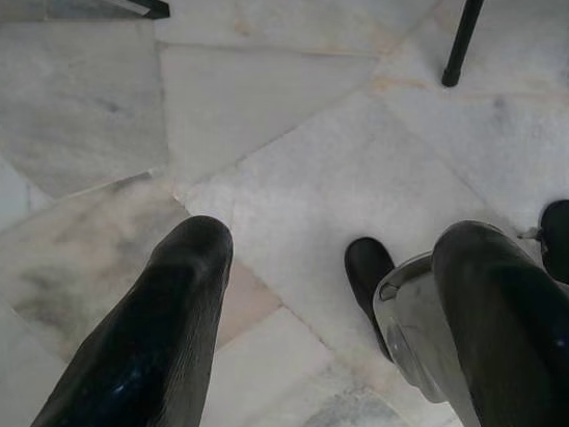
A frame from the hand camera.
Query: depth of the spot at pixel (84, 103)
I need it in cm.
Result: About 60 centimeters
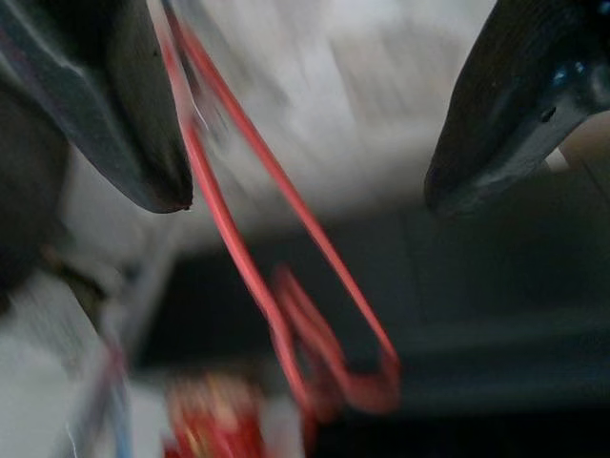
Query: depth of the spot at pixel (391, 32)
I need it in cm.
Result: About 71 centimeters
